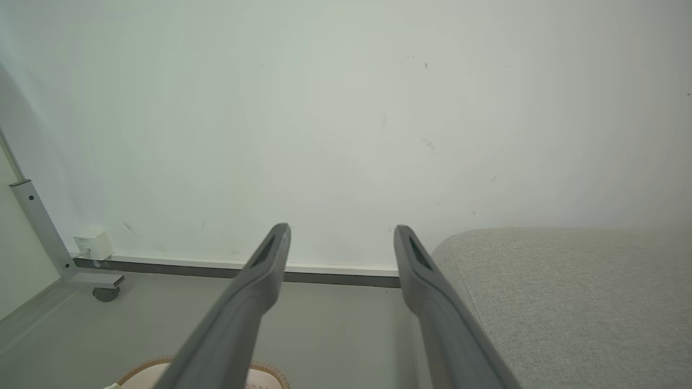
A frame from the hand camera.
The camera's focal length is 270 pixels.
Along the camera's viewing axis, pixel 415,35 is 0.514 m out.
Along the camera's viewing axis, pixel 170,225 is 0.802 m out.
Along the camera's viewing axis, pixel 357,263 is 0.785 m out.
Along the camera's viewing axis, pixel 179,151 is 0.690 m out.
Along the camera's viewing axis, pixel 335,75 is 0.565 m out.
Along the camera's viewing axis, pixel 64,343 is 0.646 m out.
